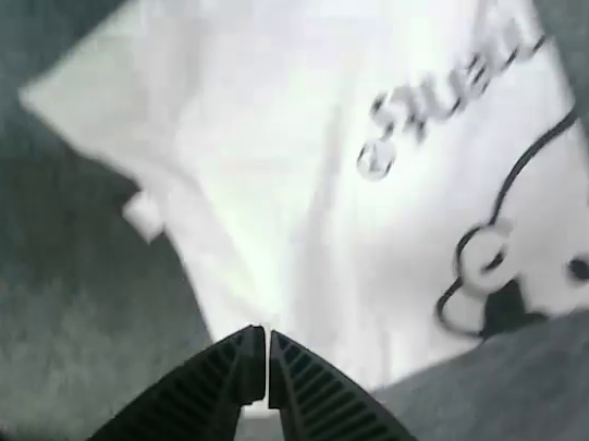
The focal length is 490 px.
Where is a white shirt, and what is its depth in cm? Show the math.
Pixel: (376, 184)
Edges: (142, 236), (567, 81)
Size in pixels = √((567 - 142)² + (236 - 81)²) = 452 px
Real size ≈ 17.4 cm
Distance from the camera = focal length · real size / size in pixels = 490 · 17.4 / 452 = 18.9 cm
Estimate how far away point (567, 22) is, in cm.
17.4
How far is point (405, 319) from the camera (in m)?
0.219
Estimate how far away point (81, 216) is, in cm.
19.9
